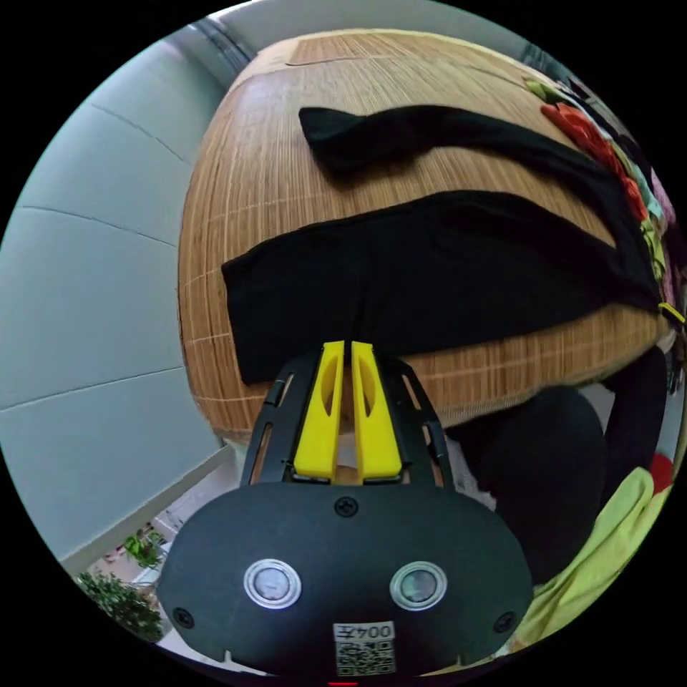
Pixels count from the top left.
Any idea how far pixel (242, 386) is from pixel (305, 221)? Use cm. 18.6 cm
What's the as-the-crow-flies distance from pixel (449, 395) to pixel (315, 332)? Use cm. 14.2 cm
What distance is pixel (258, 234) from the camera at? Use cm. 18.7 cm
